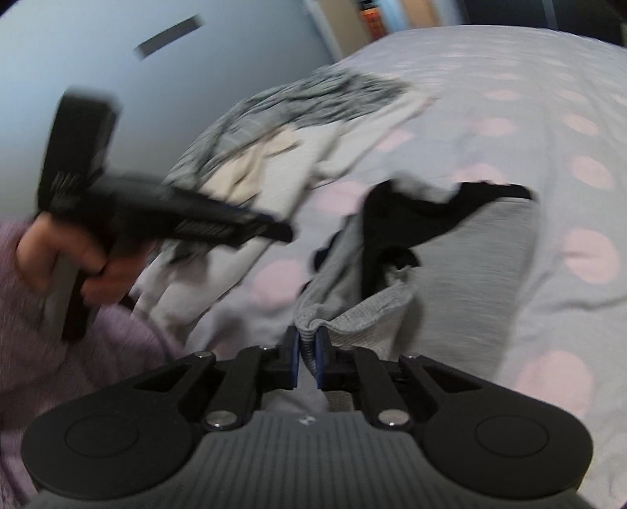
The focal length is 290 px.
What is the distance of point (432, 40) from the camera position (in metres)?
0.573

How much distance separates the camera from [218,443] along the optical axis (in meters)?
0.047

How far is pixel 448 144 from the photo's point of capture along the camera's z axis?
0.308m

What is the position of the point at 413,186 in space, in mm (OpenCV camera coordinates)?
(103, -75, 267)

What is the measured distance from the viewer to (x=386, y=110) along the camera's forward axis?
404 millimetres

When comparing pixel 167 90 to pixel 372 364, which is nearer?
pixel 372 364

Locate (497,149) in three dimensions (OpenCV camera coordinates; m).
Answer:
(0.221, -0.133, 0.271)

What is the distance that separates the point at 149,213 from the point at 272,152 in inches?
10.83

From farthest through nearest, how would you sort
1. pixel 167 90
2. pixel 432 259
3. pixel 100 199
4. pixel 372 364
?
pixel 167 90, pixel 432 259, pixel 100 199, pixel 372 364

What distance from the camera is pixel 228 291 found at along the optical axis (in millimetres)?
318

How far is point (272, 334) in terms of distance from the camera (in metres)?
0.264

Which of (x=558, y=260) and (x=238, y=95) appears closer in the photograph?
(x=558, y=260)

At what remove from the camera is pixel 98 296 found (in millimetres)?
162

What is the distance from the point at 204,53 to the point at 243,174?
4.347ft

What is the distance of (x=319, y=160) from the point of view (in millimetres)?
387

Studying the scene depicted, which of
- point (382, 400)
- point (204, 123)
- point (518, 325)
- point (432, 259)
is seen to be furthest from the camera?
point (204, 123)

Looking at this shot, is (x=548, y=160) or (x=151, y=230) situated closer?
(x=151, y=230)

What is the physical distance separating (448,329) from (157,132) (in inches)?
58.51

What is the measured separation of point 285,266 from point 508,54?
0.673 metres

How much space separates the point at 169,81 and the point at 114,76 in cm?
29.2

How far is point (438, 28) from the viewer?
0.642 metres

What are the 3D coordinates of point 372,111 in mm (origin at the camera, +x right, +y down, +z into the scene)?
(103, -242, 415)

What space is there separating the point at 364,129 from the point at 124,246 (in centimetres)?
35.8
